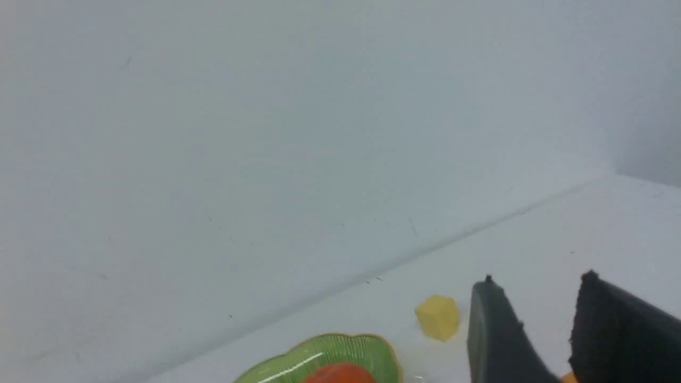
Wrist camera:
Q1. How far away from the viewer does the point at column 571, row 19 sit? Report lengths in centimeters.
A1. Roughly 73 centimeters.

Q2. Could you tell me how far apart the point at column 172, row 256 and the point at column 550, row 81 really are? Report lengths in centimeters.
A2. Roughly 62 centimeters.

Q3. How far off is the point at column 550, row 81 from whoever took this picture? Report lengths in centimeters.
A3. Roughly 74 centimeters.

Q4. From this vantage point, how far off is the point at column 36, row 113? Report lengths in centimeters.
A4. Roughly 60 centimeters.

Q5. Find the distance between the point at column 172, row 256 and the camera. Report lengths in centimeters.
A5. Roughly 69 centimeters.

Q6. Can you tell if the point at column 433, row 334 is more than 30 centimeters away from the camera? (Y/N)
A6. Y.

